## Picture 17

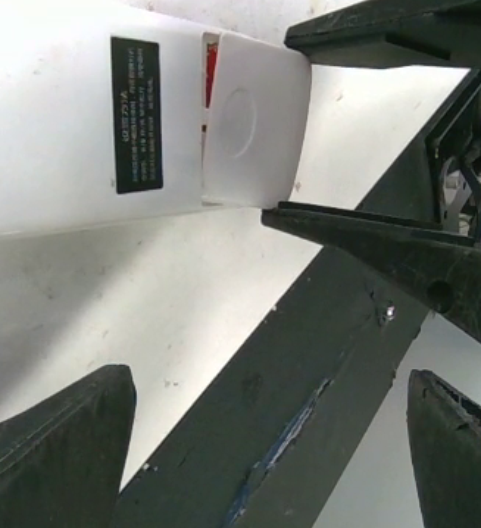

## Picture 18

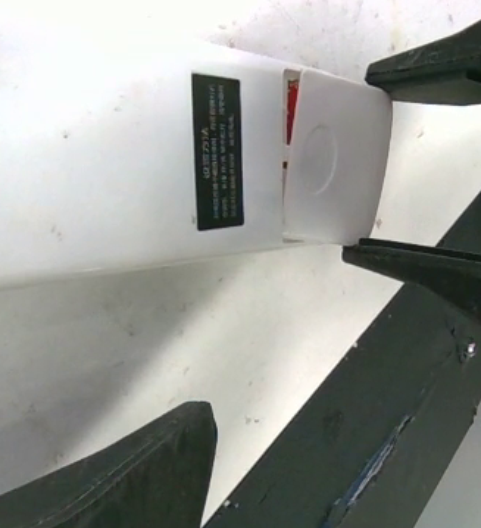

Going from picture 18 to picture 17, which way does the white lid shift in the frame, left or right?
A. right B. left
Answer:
B
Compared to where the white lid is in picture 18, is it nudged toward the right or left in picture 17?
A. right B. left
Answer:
B
